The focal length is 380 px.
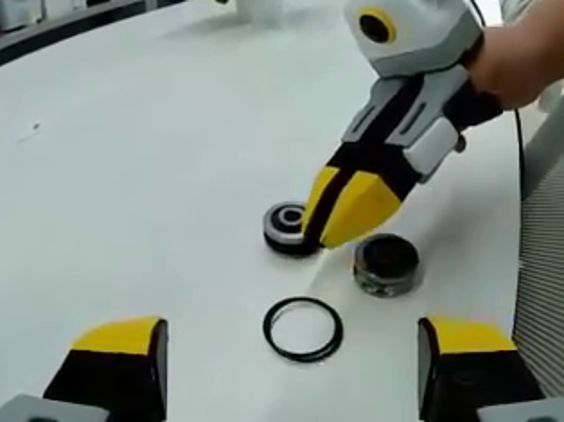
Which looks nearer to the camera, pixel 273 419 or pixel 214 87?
pixel 273 419

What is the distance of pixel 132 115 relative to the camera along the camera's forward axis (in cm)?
46.5

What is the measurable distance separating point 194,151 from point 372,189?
232 millimetres

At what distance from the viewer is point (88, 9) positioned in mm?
1870

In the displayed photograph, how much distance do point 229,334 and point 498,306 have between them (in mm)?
172

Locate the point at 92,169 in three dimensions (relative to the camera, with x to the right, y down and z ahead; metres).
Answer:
(-0.201, -0.037, 0.365)

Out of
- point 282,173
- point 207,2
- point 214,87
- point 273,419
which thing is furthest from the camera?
point 207,2

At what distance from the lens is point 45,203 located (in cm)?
32.2

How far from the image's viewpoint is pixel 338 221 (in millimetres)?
213

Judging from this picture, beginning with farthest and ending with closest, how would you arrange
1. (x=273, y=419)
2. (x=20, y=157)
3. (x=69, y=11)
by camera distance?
1. (x=69, y=11)
2. (x=20, y=157)
3. (x=273, y=419)

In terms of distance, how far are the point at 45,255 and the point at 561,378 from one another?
0.377 m

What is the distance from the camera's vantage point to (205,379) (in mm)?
196

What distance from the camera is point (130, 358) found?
88mm

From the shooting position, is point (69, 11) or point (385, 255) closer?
point (385, 255)

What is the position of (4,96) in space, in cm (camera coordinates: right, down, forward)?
(-56.3, -19.9, 58.6)

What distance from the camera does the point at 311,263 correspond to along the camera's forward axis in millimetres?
261

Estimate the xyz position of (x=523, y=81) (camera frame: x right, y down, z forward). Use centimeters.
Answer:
(17.0, -8.5, 21.6)

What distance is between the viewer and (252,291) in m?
0.244

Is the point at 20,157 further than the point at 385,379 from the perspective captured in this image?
Yes

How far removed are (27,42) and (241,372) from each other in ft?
8.596

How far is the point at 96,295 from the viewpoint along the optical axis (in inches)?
9.50

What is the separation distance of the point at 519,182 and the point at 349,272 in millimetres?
205

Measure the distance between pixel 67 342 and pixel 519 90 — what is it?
352 millimetres
